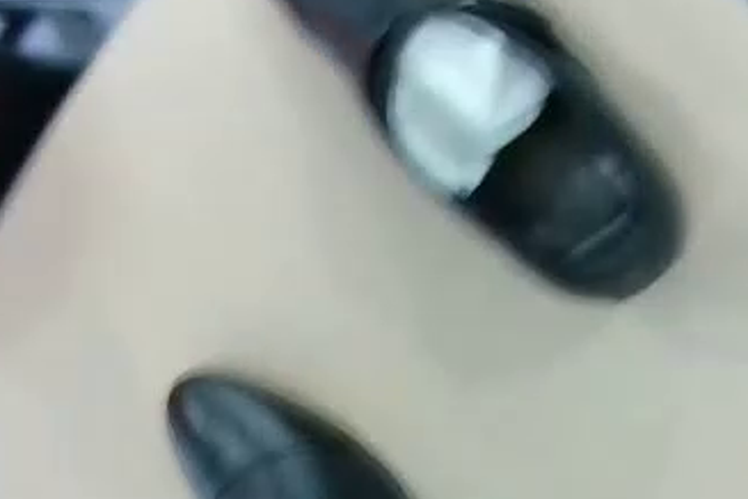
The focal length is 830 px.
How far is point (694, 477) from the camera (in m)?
0.374
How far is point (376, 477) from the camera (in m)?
0.405
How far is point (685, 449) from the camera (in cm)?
37.3
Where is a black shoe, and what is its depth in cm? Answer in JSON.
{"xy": [422, 17], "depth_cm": 28.4}
